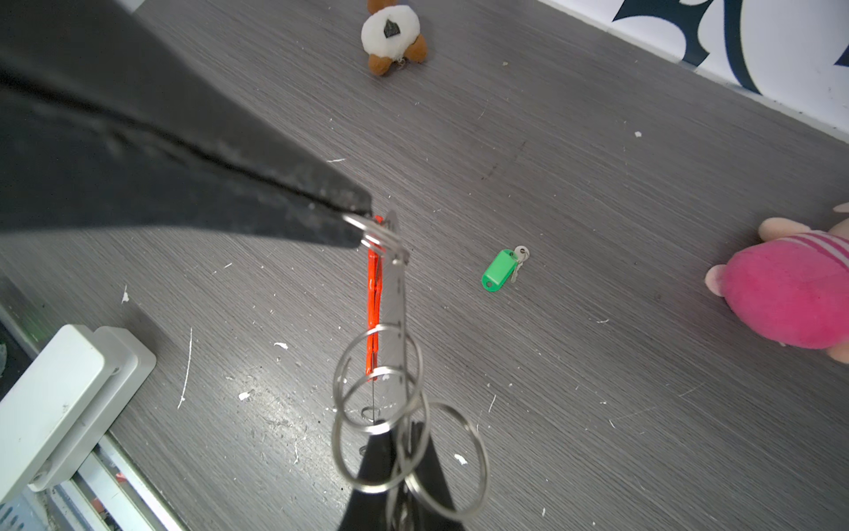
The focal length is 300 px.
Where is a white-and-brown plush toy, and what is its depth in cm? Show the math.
Position in the image: (393, 41)
Edge pixels: (361, 41), (419, 24)
Apparent span = √((419 - 361)² + (41 - 24)²) = 60 px
Real span ≈ 7.6 cm
Distance from the camera = focal length × real span / apparent span = 300 × 7.6 / 60 = 38.0 cm
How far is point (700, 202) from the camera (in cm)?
32.1
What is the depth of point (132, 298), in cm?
35.2
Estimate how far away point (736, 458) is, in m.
0.265
